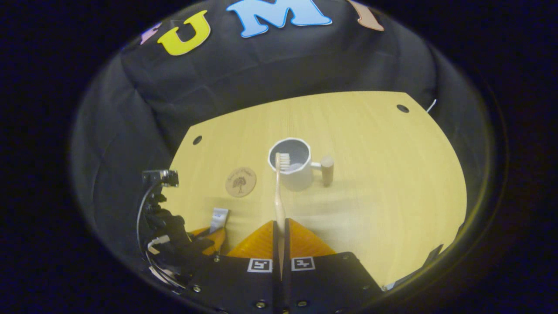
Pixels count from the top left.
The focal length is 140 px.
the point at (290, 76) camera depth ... 47.3 centimetres
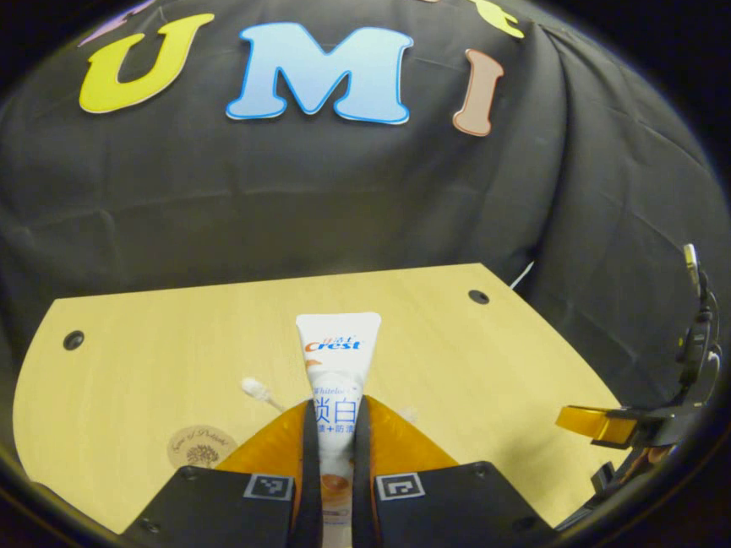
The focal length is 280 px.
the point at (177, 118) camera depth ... 32.9 centimetres
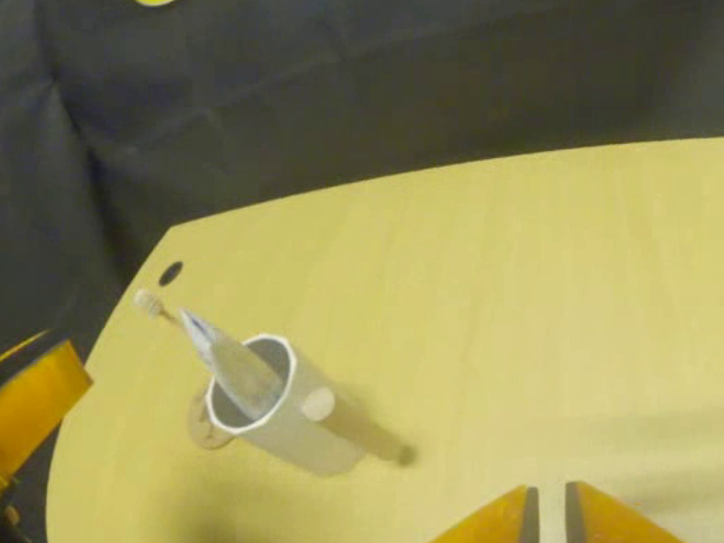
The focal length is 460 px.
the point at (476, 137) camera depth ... 56.6 centimetres
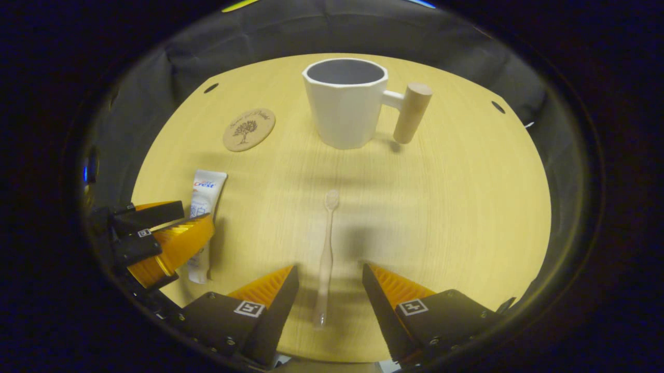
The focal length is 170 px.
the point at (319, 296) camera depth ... 14.2 centimetres
